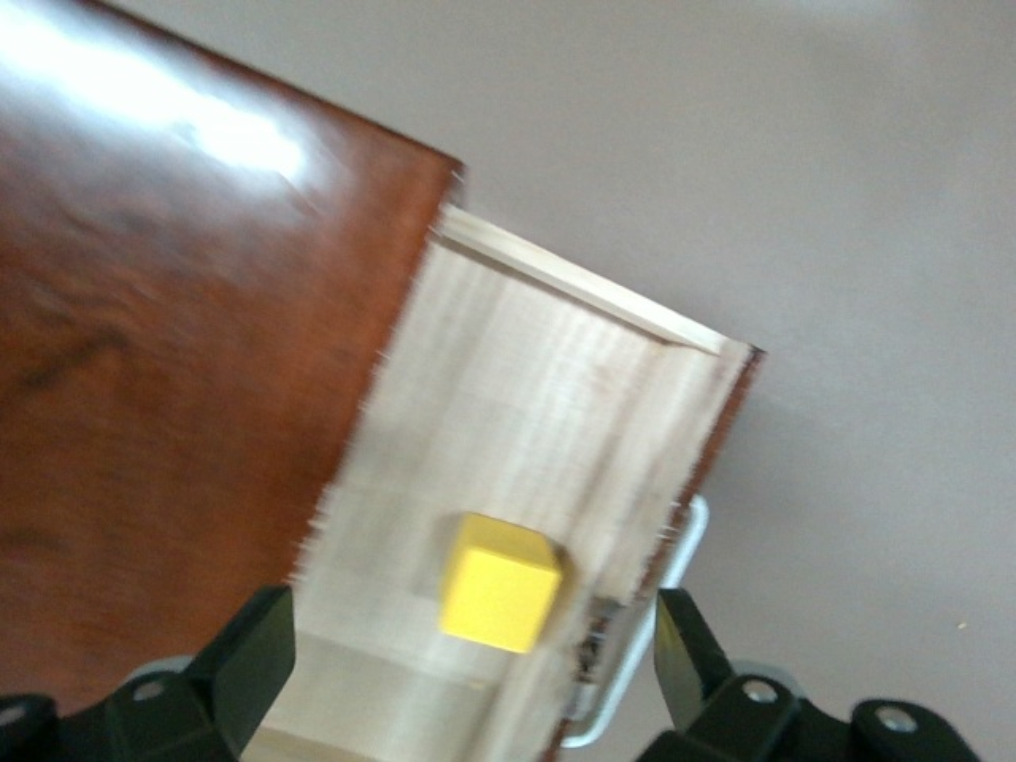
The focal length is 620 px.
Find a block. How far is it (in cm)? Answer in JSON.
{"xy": [502, 572], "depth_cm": 30.6}
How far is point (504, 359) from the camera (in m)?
0.339
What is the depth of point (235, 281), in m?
0.238
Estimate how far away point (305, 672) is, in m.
0.355
